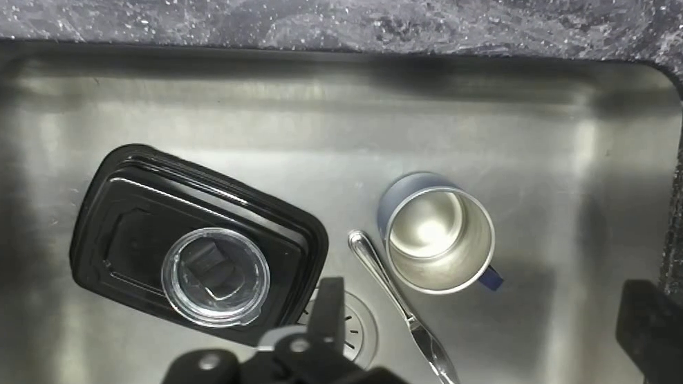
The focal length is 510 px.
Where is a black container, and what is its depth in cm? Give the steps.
Position in the image: (156, 196)
Endpoints: (170, 320), (224, 176)
Size in pixels = √((224 − 170)² + (320 − 176)²) = 154 px
Real size ≈ 13.7 cm
Depth = focal length × real size ÷ size in pixels = 510 × 13.7 ÷ 154 = 45.4 cm
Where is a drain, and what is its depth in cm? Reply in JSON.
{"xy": [359, 349], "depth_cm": 52.4}
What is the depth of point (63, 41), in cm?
29.9
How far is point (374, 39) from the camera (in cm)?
31.3
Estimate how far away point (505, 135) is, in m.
0.49
